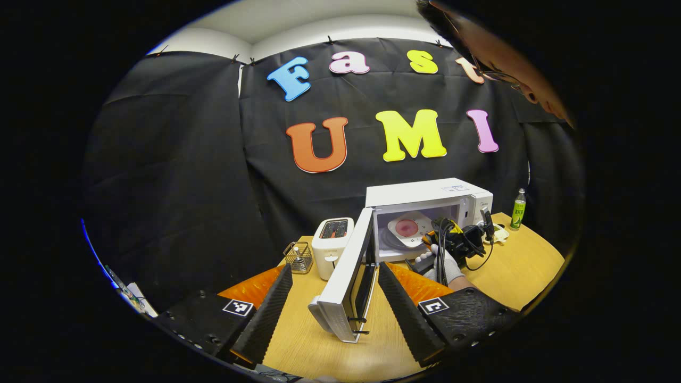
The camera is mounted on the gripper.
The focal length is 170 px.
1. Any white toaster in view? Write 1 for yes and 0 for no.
1
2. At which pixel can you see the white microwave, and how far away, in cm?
425,194, 46 cm
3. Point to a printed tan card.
not found
